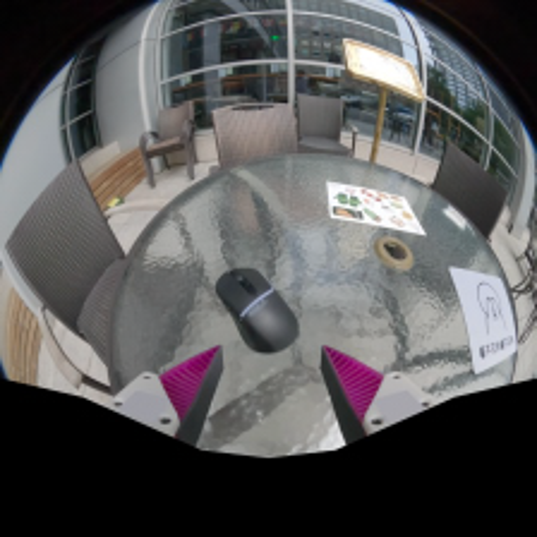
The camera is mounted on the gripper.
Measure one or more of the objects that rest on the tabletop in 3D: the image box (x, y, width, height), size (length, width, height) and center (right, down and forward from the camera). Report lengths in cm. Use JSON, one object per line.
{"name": "black computer mouse", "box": [216, 268, 84, 84], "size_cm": [10.6, 5.5, 3.9], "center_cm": [-1.7, 4.4, 22.7]}

